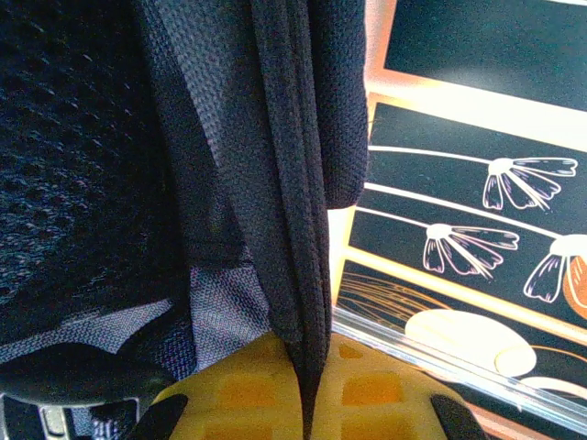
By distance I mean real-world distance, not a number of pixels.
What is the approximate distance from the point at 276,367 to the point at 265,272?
0.063 feet

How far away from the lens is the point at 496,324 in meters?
0.670

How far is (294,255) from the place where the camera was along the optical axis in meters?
0.074

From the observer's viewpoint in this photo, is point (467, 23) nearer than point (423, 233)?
Yes

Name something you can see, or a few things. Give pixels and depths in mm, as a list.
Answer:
- yellow plastic block (248, 390): 71 mm

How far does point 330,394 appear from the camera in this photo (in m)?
0.067

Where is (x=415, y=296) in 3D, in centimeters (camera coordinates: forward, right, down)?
(71.7, 24.6, 14.7)

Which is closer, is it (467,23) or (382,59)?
(467,23)

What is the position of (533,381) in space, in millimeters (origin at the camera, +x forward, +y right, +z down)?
(756, 509, 336)

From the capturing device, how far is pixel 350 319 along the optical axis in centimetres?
87.2

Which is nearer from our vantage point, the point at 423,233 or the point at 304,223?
the point at 304,223

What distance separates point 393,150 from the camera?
490mm

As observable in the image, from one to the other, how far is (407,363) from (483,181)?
531mm

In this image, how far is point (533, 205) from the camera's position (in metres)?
0.462

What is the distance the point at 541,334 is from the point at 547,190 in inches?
13.22

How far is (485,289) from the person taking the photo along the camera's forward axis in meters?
0.614

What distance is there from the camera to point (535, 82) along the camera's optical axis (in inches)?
14.21

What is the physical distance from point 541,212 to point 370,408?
0.510 meters
